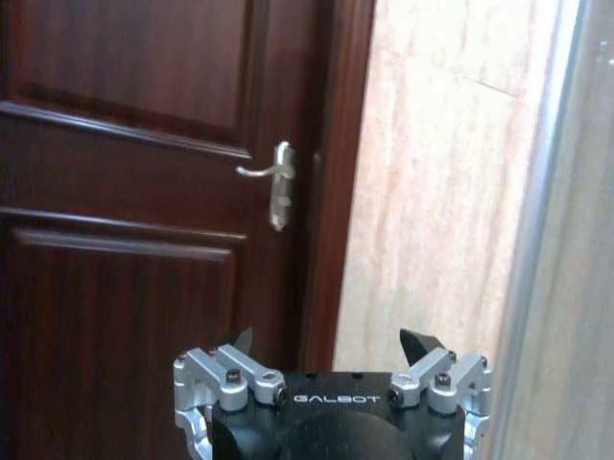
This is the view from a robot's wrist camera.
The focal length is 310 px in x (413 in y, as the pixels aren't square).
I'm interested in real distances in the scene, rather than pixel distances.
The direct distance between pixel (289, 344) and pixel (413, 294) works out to 31.2 centimeters.
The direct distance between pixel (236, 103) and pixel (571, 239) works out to 86.9 centimeters.
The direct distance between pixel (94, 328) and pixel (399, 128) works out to 71.5 centimeters.
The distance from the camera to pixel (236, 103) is 65.7 centimeters.
